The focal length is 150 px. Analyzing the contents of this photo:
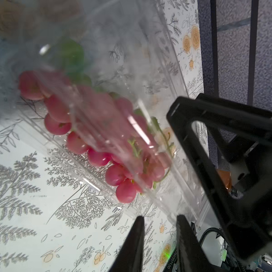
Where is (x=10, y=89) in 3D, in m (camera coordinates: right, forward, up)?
(-0.093, 0.131, 0.033)

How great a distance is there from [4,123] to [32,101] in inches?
0.96

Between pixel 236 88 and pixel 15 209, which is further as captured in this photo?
pixel 236 88

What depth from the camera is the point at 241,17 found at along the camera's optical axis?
0.300 meters

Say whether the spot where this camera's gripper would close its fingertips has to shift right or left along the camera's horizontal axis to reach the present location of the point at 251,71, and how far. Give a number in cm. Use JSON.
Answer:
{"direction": "right", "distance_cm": 25.9}

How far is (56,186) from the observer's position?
0.530 feet

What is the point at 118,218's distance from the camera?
0.729 feet

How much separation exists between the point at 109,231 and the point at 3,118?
6.64 inches

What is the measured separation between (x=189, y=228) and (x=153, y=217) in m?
0.225

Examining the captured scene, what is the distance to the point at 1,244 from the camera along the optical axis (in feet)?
0.458

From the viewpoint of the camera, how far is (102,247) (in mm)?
209

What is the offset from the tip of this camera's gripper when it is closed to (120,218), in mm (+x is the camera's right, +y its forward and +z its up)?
(-35, 129, -60)

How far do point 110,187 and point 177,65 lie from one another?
22.4 centimetres

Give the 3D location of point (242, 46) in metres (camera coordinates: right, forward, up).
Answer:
(0.245, 0.318, 0.194)

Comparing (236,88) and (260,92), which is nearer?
(260,92)

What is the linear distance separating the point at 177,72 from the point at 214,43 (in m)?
0.180

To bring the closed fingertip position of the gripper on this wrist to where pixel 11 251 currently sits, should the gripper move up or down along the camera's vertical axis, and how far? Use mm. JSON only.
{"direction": "down", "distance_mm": 40}

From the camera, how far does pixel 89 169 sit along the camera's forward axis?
0.183 meters

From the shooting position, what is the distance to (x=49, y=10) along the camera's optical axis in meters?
0.139

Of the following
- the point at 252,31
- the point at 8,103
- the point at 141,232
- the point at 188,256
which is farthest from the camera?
the point at 252,31

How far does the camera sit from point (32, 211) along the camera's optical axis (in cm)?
15.1

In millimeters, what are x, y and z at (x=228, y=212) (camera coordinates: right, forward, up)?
(50, 76, -39)

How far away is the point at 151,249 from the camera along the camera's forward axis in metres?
0.288

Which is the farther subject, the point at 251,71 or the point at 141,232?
the point at 251,71

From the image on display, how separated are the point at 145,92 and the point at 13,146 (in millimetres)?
155

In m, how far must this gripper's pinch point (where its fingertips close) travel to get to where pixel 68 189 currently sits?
0.112

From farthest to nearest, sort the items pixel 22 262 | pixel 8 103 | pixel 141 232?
pixel 22 262
pixel 8 103
pixel 141 232
